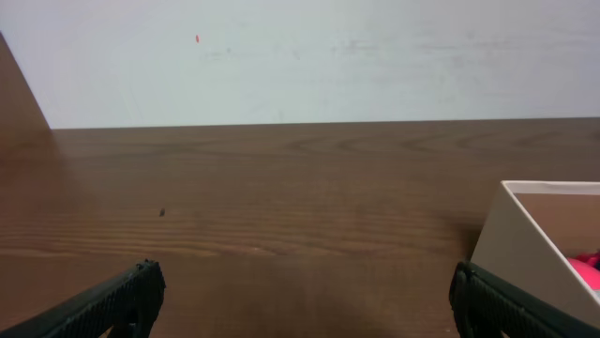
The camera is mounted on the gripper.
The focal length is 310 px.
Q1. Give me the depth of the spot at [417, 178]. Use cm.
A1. 43.5

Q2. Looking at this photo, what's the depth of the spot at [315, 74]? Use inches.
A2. 22.2

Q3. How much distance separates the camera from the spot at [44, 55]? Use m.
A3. 0.555

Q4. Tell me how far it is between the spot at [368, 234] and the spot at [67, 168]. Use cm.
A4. 48.5

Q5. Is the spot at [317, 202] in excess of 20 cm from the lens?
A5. yes

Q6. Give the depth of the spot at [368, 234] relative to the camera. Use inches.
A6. 13.5

